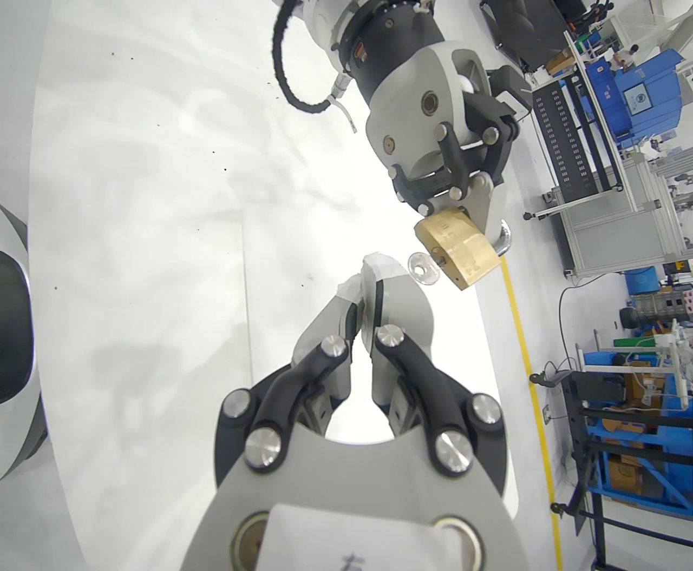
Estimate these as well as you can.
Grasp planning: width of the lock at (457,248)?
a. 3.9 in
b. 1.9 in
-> b
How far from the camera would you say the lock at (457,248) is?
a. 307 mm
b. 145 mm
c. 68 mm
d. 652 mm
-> b
